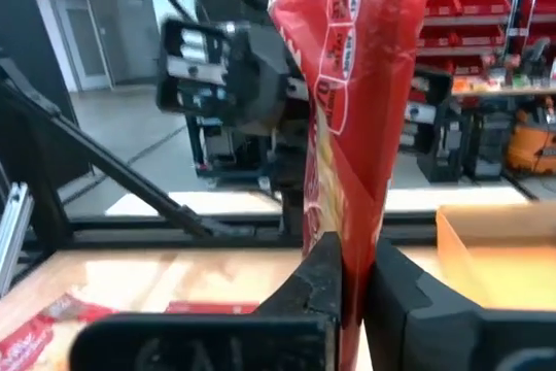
Give me the range from the camera to the red popcorn bag at <348, 163>.
8.8 cm or so.
Vertical misalignment, gripper frame, to the red popcorn bag at <348, 163>: how much and which way?
Around 3.1 cm up, I think.
